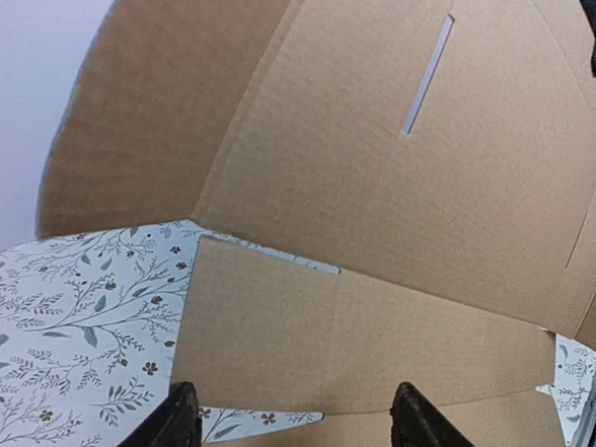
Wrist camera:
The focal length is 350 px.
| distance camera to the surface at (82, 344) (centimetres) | 32.9 |
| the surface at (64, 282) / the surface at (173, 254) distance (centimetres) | 17.1 |
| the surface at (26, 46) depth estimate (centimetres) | 33.2 |
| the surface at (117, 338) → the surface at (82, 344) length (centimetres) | 4.4 |
